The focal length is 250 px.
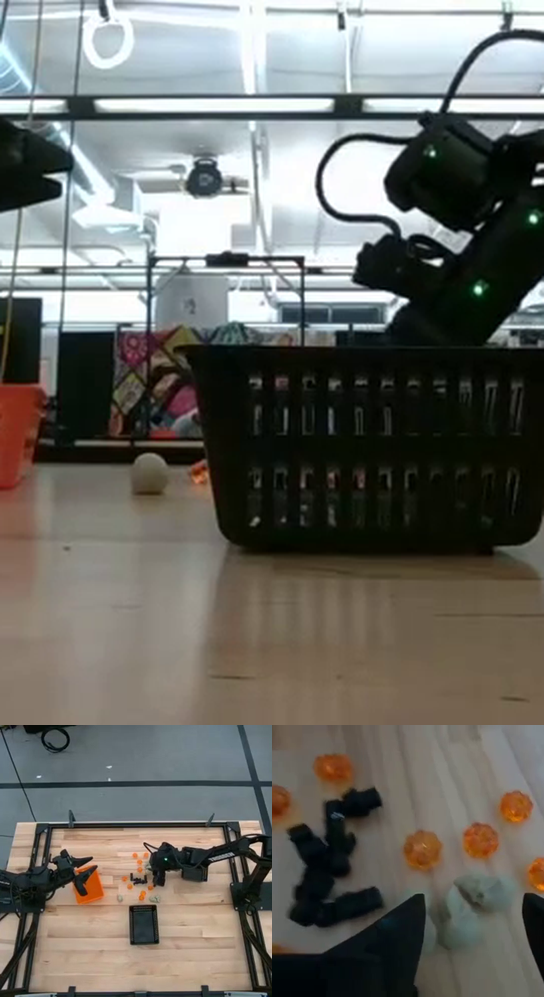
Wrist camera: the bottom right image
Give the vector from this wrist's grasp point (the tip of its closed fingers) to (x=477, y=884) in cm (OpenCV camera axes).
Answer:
(1.2, -0.5, 3.7)

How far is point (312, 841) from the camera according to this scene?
14.5 cm

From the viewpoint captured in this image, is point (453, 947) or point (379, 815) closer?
point (453, 947)

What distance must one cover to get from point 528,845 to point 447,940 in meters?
0.086

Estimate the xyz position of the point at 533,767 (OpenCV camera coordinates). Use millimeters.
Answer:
(102, -76, 187)

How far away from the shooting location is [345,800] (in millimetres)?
156

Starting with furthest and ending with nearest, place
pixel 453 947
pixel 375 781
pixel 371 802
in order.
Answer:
1. pixel 375 781
2. pixel 371 802
3. pixel 453 947

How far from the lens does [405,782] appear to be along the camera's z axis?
177 millimetres

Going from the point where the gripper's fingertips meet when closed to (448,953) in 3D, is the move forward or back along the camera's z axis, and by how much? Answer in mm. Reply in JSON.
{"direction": "forward", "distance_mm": 28}

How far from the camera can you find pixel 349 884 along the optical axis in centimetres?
14.9

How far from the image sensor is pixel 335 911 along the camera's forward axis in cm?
13.3

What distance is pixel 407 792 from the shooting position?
0.572 feet

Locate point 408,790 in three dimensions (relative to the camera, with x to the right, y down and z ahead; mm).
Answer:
(1, -49, 175)

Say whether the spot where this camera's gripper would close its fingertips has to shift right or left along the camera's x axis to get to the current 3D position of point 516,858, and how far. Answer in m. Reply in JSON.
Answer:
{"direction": "right", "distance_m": 0.043}

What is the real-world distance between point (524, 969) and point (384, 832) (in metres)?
0.117

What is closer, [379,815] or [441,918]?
[441,918]

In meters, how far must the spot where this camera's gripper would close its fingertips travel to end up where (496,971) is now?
0.052

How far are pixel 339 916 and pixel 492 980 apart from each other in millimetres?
88

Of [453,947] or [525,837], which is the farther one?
[525,837]

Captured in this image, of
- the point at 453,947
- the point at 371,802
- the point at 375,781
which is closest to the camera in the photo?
the point at 453,947

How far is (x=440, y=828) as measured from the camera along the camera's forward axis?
164mm

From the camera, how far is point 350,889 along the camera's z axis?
0.148 m

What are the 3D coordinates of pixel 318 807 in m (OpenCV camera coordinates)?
(-0.056, -0.034, 0.168)

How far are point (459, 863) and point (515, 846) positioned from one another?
42 millimetres

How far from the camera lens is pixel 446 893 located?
147 mm

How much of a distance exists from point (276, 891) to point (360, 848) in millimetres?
50

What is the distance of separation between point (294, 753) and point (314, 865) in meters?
0.093
